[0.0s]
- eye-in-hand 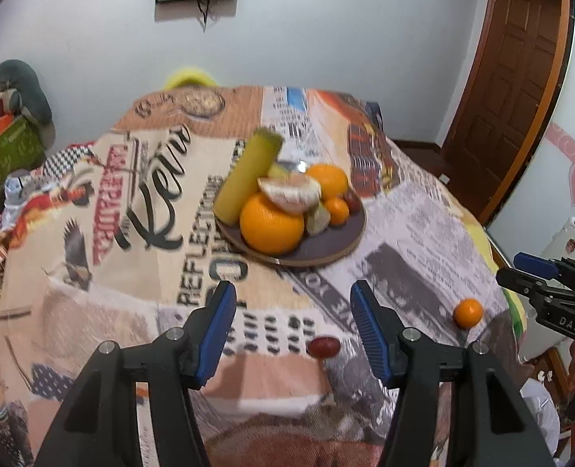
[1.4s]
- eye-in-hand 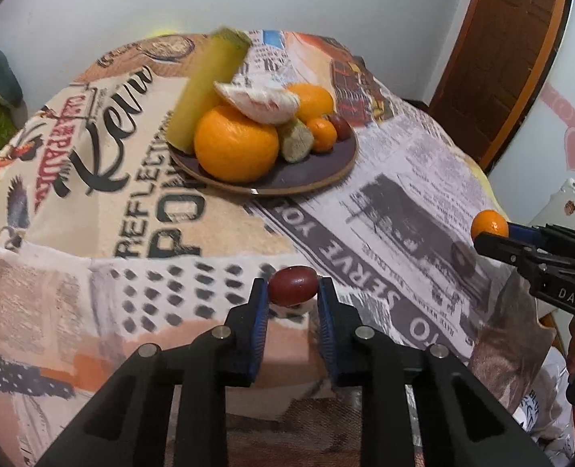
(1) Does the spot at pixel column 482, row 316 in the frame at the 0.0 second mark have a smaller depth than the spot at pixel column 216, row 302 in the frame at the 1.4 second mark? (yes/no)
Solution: No
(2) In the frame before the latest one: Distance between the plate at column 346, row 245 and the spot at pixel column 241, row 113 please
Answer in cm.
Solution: 40.7 cm
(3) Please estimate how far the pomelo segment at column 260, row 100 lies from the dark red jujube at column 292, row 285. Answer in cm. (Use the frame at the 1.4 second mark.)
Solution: 11.7 cm
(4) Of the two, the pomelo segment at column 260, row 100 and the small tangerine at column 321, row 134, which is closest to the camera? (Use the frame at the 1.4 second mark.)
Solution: The pomelo segment
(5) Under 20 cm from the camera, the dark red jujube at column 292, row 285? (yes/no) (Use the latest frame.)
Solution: Yes
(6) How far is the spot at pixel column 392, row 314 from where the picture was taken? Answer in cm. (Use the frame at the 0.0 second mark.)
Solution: 8.9 cm
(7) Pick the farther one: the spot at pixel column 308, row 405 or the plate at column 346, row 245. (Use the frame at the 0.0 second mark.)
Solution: The plate at column 346, row 245
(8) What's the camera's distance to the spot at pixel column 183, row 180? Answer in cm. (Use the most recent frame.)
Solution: 19.3 cm
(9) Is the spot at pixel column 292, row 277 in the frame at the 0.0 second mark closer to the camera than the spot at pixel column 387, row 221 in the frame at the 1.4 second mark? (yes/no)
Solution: No
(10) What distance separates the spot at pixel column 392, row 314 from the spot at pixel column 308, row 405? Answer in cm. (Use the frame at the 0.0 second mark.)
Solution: 12.6 cm
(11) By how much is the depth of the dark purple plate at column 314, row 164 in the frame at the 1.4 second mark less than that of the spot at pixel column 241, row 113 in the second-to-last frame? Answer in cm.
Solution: 28.1 cm
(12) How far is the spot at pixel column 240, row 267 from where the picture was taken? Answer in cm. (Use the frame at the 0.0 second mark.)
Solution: 25.5 cm
